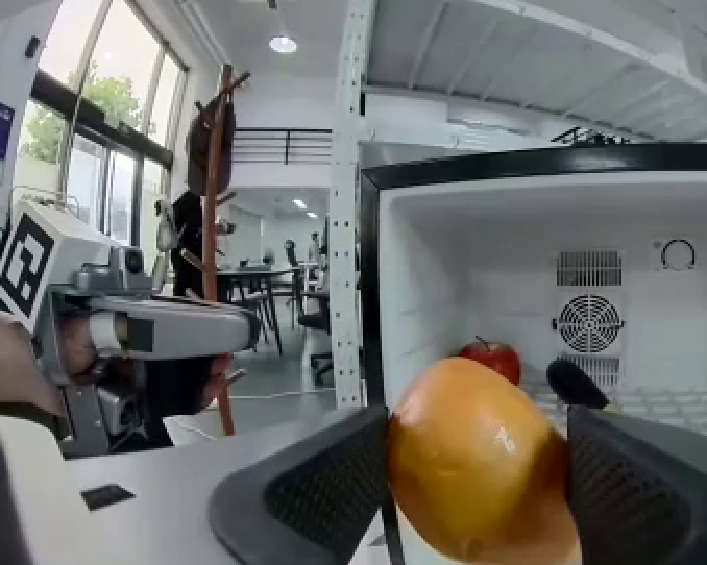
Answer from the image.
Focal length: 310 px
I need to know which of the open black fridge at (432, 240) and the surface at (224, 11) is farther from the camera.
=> The surface at (224, 11) sits farther back.
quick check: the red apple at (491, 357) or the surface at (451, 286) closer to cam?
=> the red apple at (491, 357)
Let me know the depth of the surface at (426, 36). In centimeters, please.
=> Roughly 80.0 centimetres from the viewpoint.
